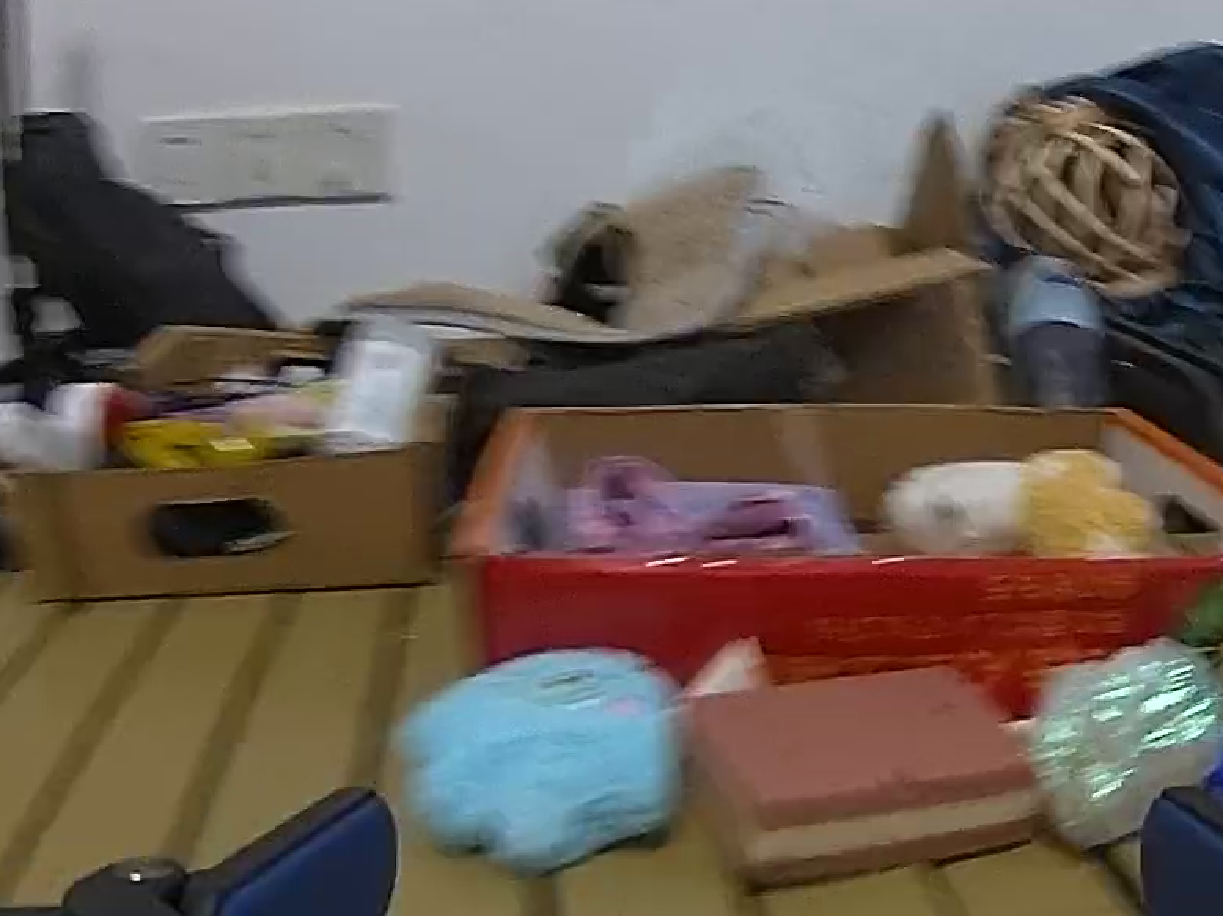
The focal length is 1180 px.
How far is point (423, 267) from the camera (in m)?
1.08
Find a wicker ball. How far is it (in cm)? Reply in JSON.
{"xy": [1079, 187], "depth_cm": 102.1}
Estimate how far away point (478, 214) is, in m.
1.07
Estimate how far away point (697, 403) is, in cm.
64.1
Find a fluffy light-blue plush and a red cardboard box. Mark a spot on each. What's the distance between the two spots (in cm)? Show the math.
Fluffy light-blue plush: at (538, 762), depth ≈ 34.0 cm
Red cardboard box: at (1000, 621), depth ≈ 41.6 cm
Difference in the image plane ≈ 15.5 cm
Depth difference = 41.6 - 34.0 = 7.6 cm
Distance = √(difference in the image plane² + depth difference²) = √(15.5² + 7.6²) = 17.3 cm
